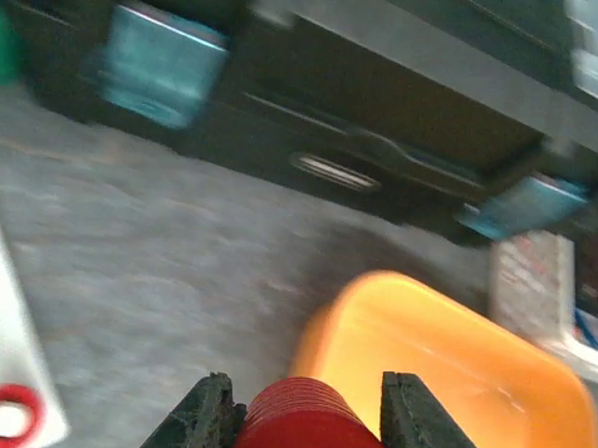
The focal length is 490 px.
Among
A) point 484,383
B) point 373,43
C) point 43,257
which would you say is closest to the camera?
point 373,43

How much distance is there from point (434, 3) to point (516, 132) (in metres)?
0.087

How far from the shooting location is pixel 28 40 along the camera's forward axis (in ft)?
0.867

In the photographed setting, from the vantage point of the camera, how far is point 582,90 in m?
0.288

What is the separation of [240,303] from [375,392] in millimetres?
123

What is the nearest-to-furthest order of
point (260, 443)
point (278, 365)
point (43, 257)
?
point (260, 443) < point (43, 257) < point (278, 365)

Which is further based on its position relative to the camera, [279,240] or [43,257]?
[279,240]

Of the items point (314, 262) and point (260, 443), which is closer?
point (260, 443)

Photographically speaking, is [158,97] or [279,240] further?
[279,240]

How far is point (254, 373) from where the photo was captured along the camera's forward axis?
13.03 inches

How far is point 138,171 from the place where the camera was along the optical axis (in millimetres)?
346

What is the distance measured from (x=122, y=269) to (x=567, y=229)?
12.50 inches

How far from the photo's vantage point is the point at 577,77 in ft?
0.952

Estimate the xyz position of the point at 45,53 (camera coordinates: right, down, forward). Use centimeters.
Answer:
(-13.6, -9.2, 27.2)

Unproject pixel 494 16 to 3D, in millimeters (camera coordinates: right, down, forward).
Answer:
(111, -117, 279)

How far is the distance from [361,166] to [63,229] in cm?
19.7

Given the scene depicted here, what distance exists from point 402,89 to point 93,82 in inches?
6.96

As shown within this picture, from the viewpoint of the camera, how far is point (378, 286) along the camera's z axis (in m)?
0.333

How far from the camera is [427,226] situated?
1.391 feet

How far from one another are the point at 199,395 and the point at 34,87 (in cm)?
30.4

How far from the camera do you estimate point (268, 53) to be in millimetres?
253

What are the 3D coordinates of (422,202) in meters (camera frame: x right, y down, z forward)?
(0.095, -0.016, 0.376)

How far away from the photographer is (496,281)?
0.441m
